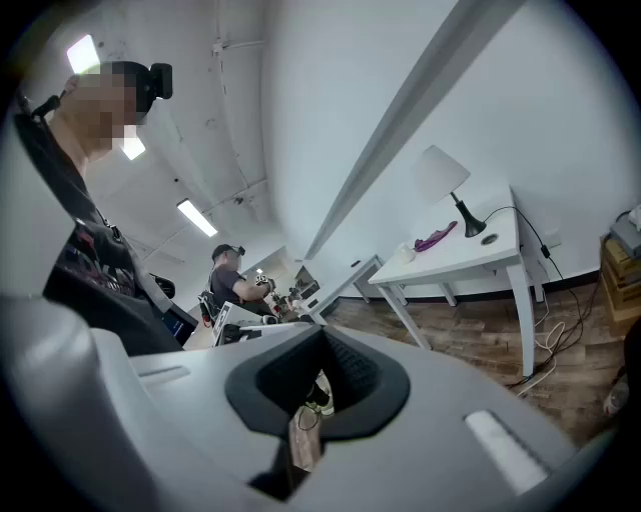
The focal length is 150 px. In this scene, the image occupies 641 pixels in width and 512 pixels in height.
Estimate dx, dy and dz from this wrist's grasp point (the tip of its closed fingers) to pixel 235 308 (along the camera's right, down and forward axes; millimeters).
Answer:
(-132, 36, 107)

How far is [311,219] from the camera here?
2162mm

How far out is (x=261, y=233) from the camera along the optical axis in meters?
3.950

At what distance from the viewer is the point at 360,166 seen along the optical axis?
1.093 metres

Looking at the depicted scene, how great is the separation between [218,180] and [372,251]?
2.696m

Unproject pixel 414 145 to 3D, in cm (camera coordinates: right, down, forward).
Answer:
(55.6, -66.1, 73.0)

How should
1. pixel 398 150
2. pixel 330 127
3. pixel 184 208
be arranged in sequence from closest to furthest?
pixel 398 150 < pixel 330 127 < pixel 184 208

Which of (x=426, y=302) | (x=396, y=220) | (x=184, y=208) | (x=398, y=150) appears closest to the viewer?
(x=398, y=150)

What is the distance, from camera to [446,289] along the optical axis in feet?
3.494

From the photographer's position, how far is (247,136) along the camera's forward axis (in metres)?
1.728

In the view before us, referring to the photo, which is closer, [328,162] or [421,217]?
[421,217]

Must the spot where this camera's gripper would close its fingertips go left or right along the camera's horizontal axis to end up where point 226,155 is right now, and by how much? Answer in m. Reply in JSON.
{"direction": "left", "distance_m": 1.466}

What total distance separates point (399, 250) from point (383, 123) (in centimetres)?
75.6

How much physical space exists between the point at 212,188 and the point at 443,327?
11.896ft

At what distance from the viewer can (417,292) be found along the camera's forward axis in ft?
4.894

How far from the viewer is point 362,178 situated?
1235 mm

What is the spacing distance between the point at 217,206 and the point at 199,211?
717mm

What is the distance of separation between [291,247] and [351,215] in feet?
8.789

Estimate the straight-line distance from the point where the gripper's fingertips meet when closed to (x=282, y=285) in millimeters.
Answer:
5187

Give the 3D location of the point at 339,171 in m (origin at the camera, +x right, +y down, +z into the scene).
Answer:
(0.134, -0.700, 1.201)

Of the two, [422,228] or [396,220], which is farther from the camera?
[396,220]

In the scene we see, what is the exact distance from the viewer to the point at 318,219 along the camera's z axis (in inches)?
78.65

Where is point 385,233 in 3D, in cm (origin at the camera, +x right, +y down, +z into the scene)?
(60.1, -19.0, 140.7)

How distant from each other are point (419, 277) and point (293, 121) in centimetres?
169.5

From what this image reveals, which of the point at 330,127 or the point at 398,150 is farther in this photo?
the point at 330,127

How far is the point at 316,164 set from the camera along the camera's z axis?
1367mm

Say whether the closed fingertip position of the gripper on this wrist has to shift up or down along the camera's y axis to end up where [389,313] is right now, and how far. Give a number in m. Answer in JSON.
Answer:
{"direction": "down", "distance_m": 0.741}
